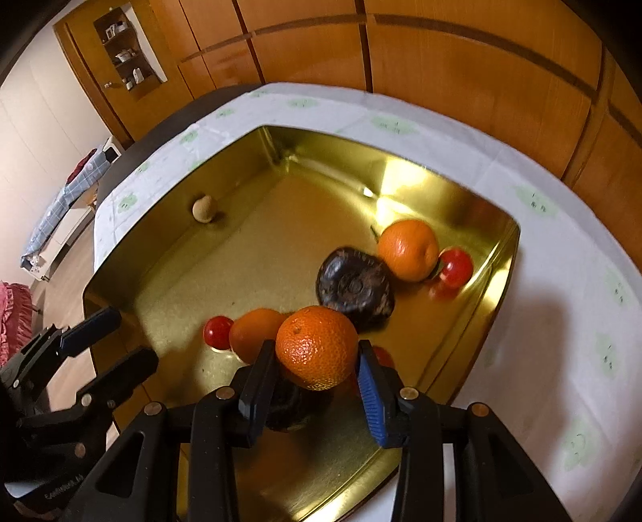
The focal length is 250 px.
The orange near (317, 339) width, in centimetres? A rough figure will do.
3
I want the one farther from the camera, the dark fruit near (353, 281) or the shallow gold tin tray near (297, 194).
shallow gold tin tray
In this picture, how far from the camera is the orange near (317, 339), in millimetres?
99
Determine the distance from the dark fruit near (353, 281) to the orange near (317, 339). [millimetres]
54
